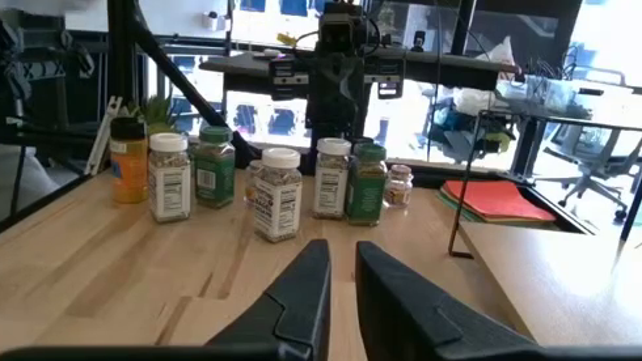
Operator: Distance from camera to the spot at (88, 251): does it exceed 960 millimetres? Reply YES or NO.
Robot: NO
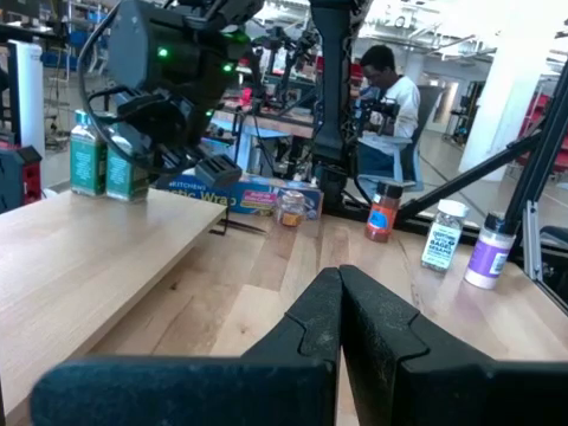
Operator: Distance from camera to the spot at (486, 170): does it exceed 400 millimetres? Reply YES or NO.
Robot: YES
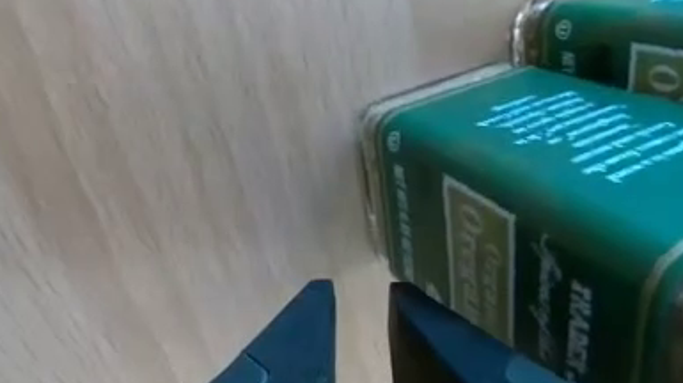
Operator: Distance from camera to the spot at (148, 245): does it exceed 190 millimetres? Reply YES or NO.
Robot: NO
